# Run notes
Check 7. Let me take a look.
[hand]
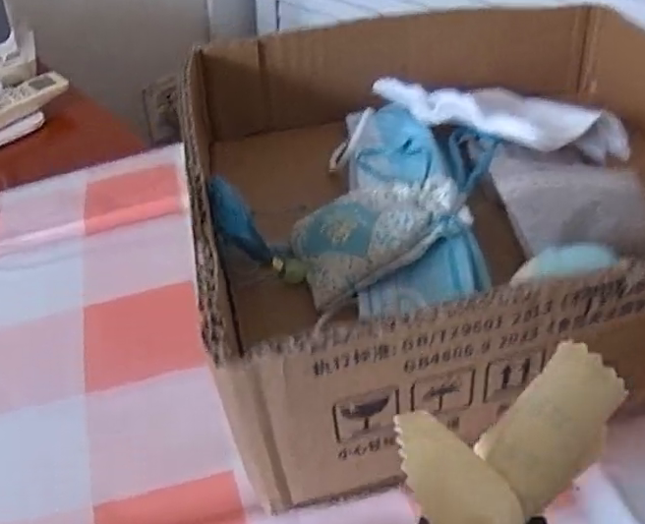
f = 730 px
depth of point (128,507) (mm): 250
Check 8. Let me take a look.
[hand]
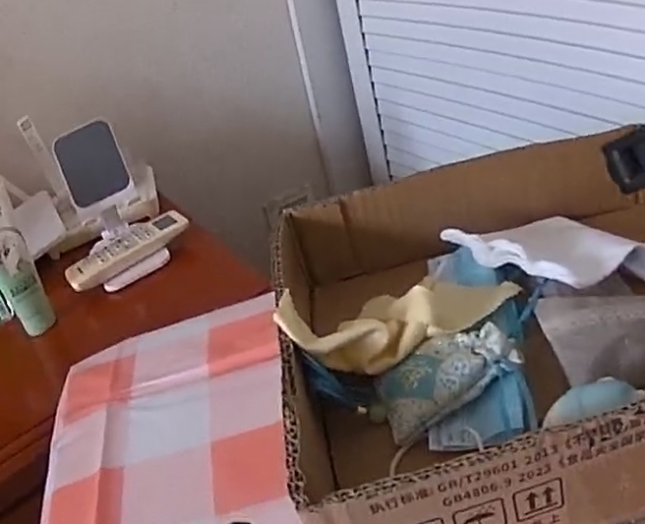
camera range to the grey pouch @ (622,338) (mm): 328
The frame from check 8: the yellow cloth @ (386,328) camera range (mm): 358
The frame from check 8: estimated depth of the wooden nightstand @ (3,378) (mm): 649
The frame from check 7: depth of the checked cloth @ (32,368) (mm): 309
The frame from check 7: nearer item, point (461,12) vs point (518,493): point (518,493)
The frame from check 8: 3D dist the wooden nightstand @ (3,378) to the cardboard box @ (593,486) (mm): 565
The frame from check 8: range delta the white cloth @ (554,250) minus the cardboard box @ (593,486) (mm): 131
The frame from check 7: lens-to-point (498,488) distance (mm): 131
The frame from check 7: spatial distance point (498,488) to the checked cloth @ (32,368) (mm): 242
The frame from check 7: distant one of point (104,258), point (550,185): point (104,258)
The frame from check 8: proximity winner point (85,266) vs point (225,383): point (225,383)
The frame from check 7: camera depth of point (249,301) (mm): 300
